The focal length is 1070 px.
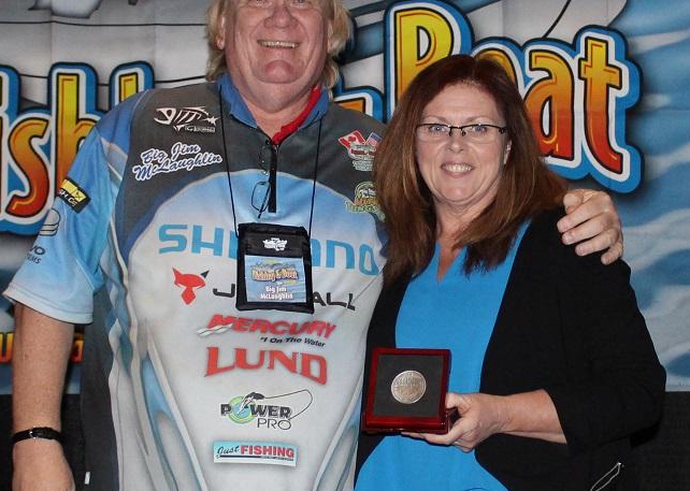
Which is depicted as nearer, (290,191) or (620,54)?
(290,191)

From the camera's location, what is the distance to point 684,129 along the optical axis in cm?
327

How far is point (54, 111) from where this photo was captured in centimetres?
355

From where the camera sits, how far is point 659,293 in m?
3.23

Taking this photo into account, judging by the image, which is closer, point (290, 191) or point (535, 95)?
point (290, 191)

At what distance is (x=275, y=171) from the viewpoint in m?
2.04

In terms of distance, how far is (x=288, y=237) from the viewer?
198cm

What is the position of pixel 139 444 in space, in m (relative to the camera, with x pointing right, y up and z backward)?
(-0.37, -0.35, -1.91)

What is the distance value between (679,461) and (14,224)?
2.28 meters

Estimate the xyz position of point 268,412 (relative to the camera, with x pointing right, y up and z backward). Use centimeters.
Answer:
(-14, -29, -188)

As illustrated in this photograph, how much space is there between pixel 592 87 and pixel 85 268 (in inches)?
75.2

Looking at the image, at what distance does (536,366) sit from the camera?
1707 millimetres

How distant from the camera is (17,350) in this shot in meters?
1.98

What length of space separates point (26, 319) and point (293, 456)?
0.56m

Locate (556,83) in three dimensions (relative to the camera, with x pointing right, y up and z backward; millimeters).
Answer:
(659, 506, -3336)

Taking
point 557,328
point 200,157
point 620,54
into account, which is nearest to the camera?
point 557,328

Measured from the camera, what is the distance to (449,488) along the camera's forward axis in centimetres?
169

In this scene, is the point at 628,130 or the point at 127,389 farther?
the point at 628,130

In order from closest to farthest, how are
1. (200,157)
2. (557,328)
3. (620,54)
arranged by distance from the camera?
(557,328), (200,157), (620,54)

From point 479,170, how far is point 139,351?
689mm

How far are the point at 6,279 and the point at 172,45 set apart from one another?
94 centimetres

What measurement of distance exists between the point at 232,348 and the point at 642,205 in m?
1.80

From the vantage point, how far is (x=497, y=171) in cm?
187
